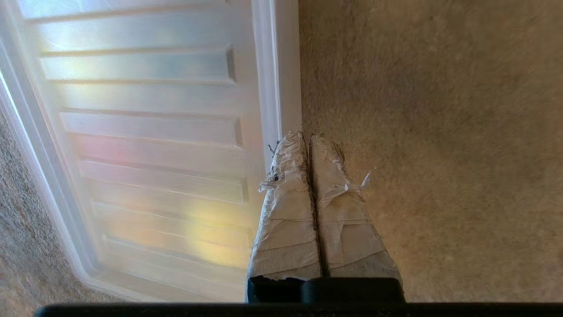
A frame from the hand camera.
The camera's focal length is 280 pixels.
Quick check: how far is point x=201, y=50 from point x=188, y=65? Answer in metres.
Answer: 0.016 m
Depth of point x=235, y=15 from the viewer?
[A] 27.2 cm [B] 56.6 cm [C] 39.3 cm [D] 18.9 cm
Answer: D
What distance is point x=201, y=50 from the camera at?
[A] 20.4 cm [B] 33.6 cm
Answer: A
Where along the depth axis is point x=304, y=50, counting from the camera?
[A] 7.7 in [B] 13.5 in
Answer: A
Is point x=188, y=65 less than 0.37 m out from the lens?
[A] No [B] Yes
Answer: B
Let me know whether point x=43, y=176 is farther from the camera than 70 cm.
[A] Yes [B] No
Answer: B
